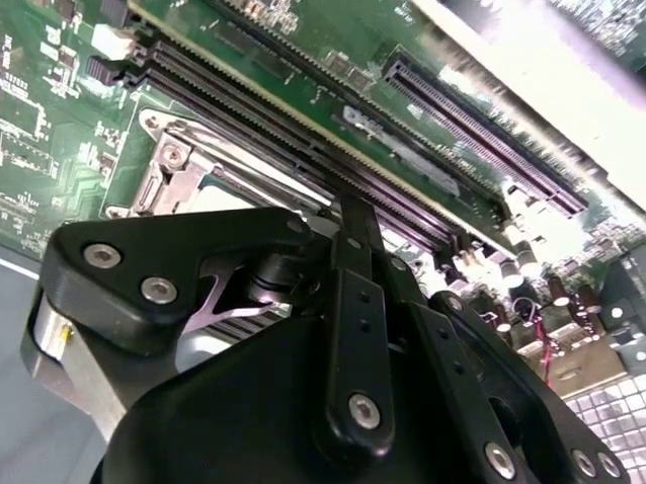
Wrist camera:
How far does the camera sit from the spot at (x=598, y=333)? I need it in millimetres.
183 mm
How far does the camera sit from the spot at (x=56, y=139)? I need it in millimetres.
159 mm
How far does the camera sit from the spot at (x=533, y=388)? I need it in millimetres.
97 mm
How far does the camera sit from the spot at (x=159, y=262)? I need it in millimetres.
80 mm
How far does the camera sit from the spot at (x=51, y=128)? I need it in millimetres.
156 mm
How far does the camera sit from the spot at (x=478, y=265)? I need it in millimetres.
159 mm
